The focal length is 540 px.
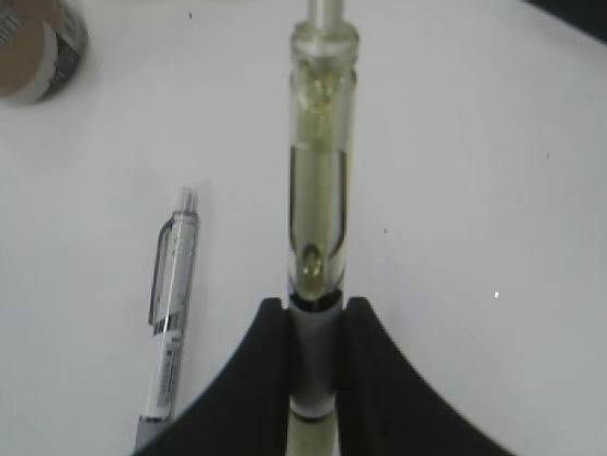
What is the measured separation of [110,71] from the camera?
0.856ft

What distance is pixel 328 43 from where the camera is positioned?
0.082 metres

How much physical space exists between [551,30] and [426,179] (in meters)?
0.093

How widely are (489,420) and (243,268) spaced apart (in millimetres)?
120

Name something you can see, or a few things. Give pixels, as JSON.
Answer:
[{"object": "clear yellowish-barrelled pen", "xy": [319, 189]}]

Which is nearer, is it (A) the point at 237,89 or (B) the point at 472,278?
(B) the point at 472,278

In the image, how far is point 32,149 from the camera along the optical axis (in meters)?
0.258

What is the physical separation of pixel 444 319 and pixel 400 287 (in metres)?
0.022

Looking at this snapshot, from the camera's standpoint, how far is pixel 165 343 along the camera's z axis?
0.751ft

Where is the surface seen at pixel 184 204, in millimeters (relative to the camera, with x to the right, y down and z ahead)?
(-53, -11, 243)

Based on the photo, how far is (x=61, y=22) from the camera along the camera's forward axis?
0.777 ft

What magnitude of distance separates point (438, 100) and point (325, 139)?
17.3 cm

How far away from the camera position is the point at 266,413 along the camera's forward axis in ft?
0.252

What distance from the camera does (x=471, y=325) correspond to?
0.229 m

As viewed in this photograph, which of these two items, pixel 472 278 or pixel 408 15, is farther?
pixel 408 15

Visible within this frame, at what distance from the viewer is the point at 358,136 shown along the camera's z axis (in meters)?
0.246

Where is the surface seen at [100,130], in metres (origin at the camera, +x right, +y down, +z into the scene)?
(-0.096, -0.046, 0.257)
